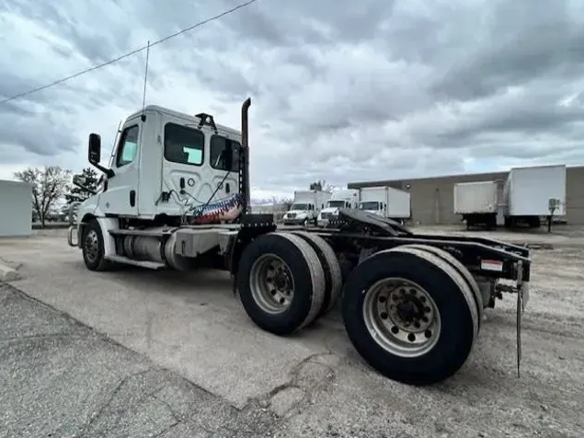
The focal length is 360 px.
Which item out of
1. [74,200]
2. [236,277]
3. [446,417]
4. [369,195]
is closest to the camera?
[446,417]

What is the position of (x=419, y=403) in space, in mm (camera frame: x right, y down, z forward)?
(841, 1213, 2342)

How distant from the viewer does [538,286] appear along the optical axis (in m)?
5.90

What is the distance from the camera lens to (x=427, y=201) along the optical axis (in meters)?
39.4

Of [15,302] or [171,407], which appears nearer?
[171,407]

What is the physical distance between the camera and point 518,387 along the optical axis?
2.54m

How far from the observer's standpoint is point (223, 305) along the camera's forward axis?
15.2 feet

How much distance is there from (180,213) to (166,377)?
3655 millimetres

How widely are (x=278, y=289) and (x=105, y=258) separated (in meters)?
4.20

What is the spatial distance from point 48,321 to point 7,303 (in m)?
0.99

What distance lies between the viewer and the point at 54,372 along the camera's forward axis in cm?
249

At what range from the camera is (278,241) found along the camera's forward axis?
352cm

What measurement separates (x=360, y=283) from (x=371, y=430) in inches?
41.6

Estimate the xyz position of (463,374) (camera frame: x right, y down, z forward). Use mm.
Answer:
(1329, 1204, 2744)

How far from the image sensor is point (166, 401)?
2.29 metres

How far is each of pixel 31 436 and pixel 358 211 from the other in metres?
3.05

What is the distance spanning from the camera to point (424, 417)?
2.19m

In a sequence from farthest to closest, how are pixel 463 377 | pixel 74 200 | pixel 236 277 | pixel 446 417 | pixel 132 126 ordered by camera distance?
pixel 74 200
pixel 132 126
pixel 236 277
pixel 463 377
pixel 446 417

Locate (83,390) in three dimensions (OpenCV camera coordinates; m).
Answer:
(-1.33, 1.09, 2.30)

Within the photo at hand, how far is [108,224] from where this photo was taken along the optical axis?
254 inches

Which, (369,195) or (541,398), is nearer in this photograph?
(541,398)

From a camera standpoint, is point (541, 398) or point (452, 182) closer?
point (541, 398)

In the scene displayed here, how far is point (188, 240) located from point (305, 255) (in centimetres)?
205
